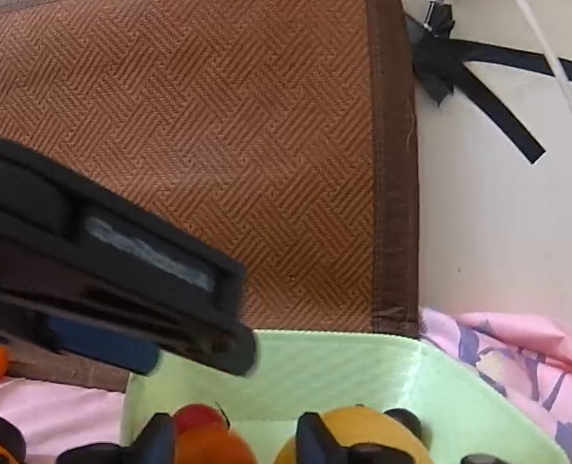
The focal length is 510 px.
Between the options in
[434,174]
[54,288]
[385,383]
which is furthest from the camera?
[434,174]

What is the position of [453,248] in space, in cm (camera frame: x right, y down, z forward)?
(13.6, 1.1, 40.7)

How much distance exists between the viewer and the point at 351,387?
0.976ft

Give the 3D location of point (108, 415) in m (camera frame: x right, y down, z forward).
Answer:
(-0.103, 0.106, 0.277)

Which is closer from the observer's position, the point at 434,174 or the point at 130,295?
the point at 130,295

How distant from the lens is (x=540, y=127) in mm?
391

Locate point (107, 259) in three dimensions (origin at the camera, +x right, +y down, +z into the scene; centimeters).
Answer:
(-3.4, 0.5, 9.5)

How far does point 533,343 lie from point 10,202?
1.299 feet

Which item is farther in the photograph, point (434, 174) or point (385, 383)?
point (434, 174)

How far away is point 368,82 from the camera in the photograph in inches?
14.40

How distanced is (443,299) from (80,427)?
0.294m

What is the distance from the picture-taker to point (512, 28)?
1.240 ft

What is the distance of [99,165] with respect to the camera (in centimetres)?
38.4

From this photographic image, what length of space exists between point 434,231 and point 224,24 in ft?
0.741

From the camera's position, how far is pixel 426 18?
0.367 metres

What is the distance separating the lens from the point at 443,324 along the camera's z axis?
14.93 inches

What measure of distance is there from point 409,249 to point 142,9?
0.887 feet

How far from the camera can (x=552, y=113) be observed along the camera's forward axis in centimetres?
38.9

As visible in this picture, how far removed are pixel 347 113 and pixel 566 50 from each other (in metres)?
0.209

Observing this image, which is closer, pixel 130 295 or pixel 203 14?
pixel 130 295

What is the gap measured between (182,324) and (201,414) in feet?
0.452

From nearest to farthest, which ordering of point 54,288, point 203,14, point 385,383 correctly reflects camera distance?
point 54,288
point 385,383
point 203,14

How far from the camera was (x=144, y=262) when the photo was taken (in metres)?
0.102
